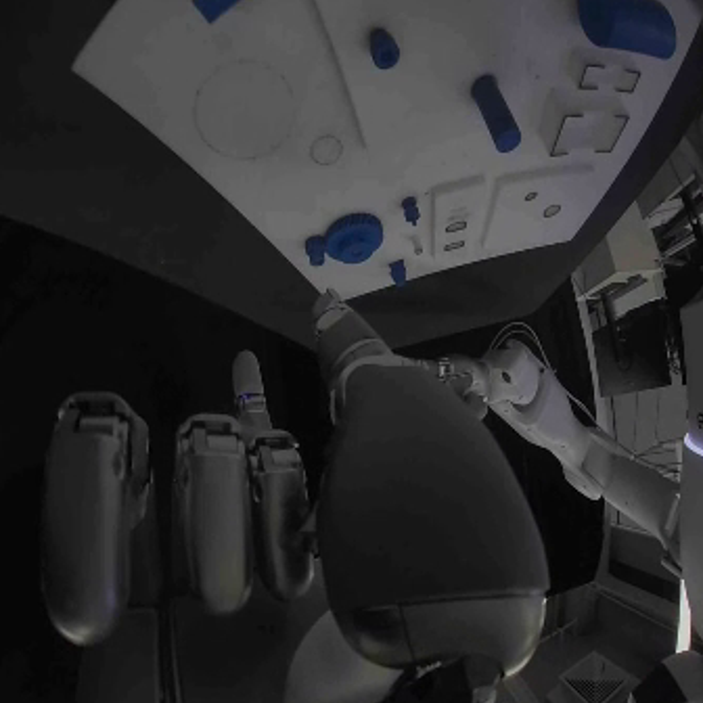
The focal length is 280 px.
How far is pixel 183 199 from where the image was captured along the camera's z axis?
0.626ft

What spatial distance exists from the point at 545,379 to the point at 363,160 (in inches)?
17.73

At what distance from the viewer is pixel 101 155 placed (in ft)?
0.41

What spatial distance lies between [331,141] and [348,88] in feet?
0.15

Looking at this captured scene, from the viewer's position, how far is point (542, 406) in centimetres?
44.9

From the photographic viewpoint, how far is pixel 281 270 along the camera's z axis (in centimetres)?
33.1

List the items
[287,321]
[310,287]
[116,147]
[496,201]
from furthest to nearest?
[287,321] > [310,287] > [496,201] > [116,147]

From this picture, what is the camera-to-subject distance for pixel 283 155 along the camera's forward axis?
0.602ft

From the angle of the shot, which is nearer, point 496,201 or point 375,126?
point 375,126

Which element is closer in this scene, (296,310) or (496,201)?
(496,201)

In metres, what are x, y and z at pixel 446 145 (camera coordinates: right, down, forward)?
(0.078, -0.132, 0.200)

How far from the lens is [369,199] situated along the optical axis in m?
0.25

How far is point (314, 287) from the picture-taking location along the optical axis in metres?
0.39

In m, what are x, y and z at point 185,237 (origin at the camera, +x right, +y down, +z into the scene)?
(-0.153, -0.091, 0.229)

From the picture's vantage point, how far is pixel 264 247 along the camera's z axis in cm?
28.2

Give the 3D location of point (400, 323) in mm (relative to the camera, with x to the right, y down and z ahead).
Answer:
(110, -51, 624)

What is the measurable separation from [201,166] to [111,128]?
68 millimetres

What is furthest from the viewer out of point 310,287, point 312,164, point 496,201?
point 310,287

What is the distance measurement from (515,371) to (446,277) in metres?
0.16

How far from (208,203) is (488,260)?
378 millimetres

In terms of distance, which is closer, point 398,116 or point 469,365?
point 398,116

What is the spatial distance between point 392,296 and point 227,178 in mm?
327

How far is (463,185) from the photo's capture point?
240 mm
